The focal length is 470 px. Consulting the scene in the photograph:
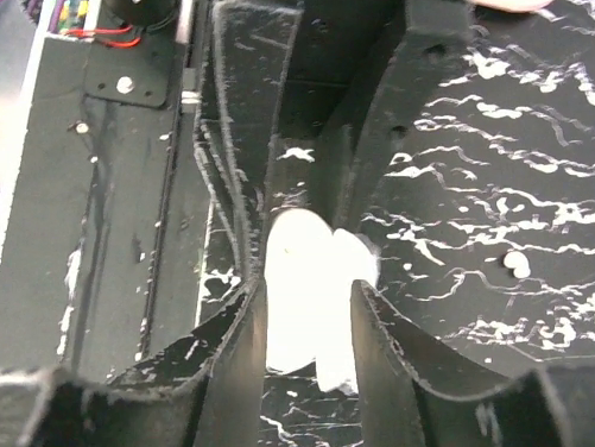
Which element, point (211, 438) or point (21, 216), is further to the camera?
point (21, 216)

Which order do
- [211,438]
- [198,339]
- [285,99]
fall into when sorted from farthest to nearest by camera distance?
1. [285,99]
2. [198,339]
3. [211,438]

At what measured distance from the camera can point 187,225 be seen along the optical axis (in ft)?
1.387

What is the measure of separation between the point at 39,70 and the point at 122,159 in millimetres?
107

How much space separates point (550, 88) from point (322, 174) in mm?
470

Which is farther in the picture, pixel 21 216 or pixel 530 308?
pixel 530 308

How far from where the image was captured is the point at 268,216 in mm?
170

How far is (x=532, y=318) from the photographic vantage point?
47.9cm

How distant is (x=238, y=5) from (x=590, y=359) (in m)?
0.536

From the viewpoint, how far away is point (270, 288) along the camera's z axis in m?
0.169

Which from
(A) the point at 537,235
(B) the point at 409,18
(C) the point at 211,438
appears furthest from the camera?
(A) the point at 537,235

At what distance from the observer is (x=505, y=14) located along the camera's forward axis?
1.777ft

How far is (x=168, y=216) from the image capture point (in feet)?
1.378

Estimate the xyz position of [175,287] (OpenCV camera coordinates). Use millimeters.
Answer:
(-107, 56, 412)

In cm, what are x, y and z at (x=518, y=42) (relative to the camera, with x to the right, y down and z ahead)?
(26.1, -21.4, 53.9)

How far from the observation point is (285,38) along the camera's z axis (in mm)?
125

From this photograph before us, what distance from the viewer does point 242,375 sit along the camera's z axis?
85 millimetres

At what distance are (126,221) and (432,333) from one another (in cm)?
30.5

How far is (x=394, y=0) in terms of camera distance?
131 millimetres

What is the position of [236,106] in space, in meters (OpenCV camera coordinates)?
(-0.018, -0.035, 0.141)

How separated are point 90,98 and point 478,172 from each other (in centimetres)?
39.1

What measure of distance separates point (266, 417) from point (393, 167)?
0.269 m

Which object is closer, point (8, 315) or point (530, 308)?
point (8, 315)
